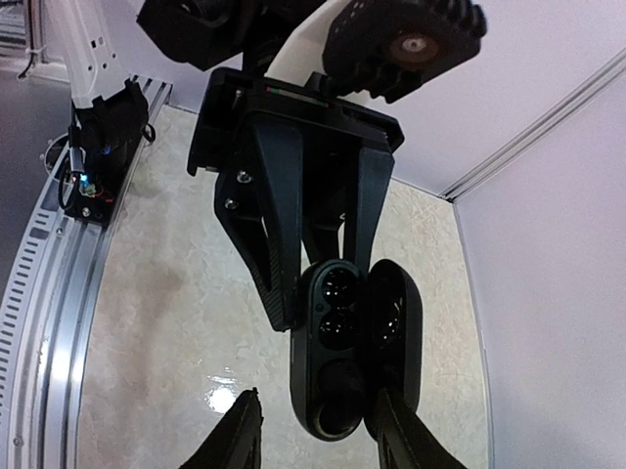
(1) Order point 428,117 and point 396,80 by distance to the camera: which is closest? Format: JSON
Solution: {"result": "point 396,80"}
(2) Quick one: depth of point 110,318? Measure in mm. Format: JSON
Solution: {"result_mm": 350}
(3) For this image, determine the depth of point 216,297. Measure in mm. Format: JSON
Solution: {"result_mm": 432}
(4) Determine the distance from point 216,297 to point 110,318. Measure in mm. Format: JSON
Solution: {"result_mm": 147}
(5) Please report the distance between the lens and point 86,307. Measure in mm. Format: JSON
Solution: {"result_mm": 340}
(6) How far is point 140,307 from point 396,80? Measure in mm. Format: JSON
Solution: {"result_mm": 395}
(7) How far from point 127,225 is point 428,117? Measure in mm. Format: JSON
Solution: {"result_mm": 587}
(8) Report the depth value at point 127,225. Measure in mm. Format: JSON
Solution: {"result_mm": 412}
